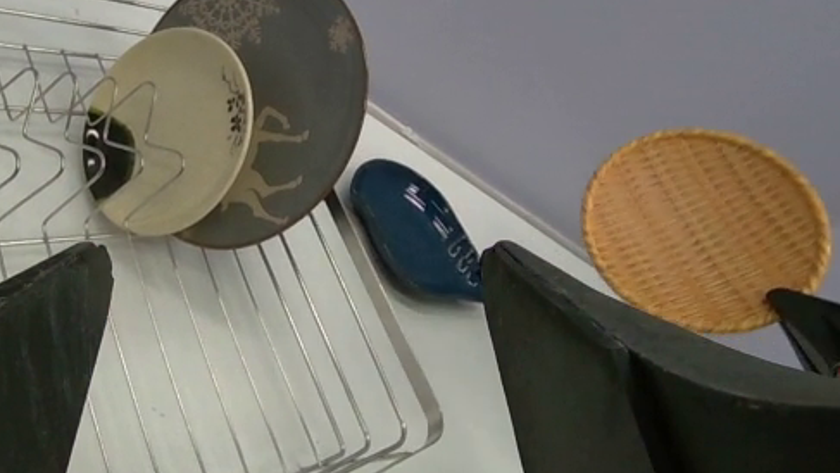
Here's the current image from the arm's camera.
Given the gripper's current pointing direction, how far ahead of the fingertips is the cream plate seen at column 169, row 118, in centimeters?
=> Approximately 26.0 cm
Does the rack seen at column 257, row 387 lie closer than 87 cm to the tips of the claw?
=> Yes
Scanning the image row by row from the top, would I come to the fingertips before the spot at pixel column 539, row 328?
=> Yes
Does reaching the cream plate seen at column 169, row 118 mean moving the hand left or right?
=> Left
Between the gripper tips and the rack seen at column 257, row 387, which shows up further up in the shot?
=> The gripper tips
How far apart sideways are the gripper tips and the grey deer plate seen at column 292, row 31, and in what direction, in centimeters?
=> Left: 1.5 cm
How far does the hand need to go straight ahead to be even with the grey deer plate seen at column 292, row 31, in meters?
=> Approximately 0.304 m
